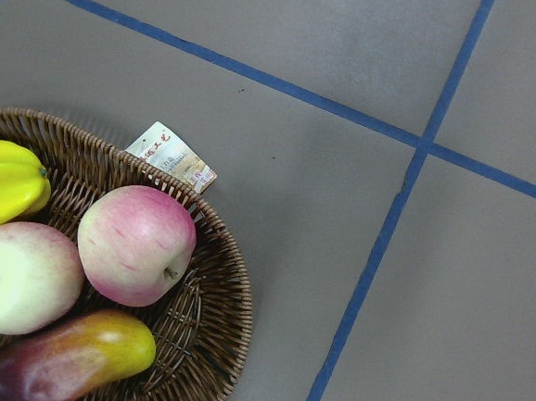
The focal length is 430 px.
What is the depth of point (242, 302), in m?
0.311
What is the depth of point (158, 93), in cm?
37.1
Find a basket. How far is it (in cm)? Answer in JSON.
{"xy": [200, 320], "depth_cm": 34.3}
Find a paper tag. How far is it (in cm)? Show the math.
Position in the image: (158, 146)
Opposite edges: (141, 135), (215, 178)
Apparent size = √((215 - 141)² + (178 - 135)²) = 86 px
True size ≈ 7.3 cm
Distance from the camera = focal length × true size / apparent size = 430 × 7.3 / 86 = 36.5 cm
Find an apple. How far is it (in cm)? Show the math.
Position in the image: (137, 234)
Opposite edges: (93, 285), (177, 201)
Apparent size = √((177 - 93)² + (285 - 201)²) = 119 px
True size ≈ 7.9 cm
Distance from the camera = focal length × true size / apparent size = 430 × 7.9 / 119 = 28.5 cm
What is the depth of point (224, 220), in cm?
35.7
